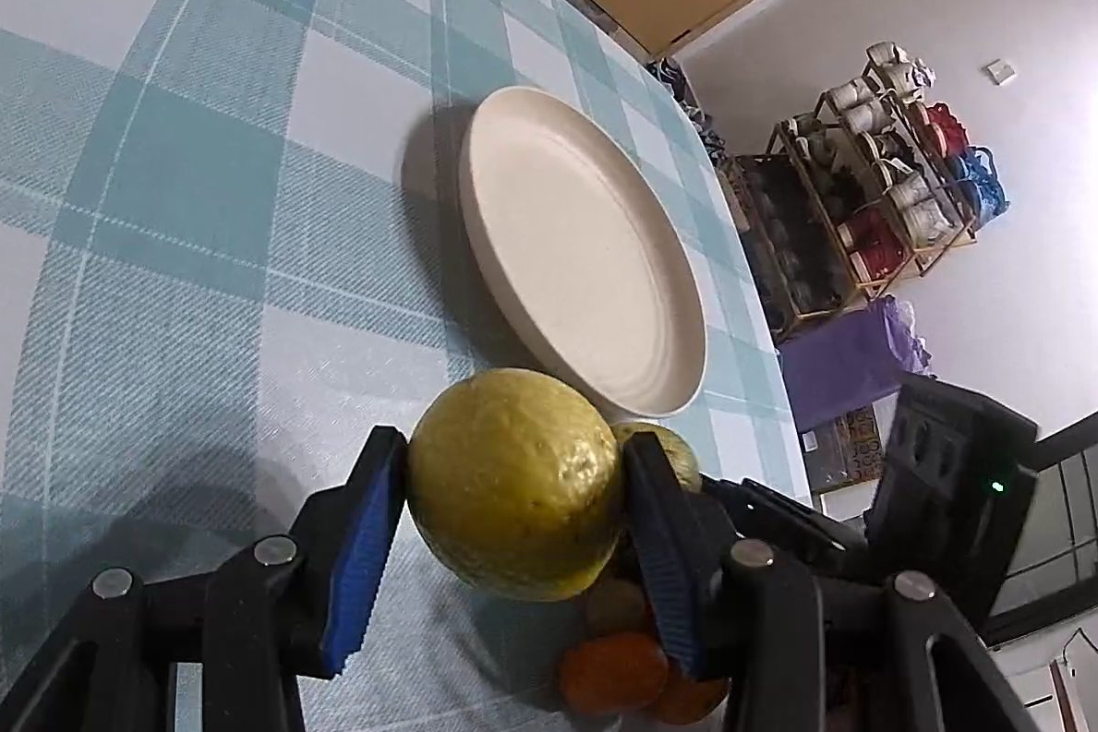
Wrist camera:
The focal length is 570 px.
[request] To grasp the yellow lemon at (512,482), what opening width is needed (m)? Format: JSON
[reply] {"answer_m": 0.04}
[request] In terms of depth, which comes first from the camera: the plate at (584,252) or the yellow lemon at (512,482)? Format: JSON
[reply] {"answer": "yellow lemon"}
